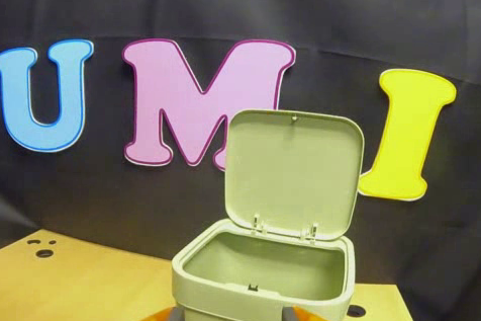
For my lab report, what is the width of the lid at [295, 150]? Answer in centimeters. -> 19.2 centimeters
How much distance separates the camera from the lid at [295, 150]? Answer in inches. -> 17.4 inches
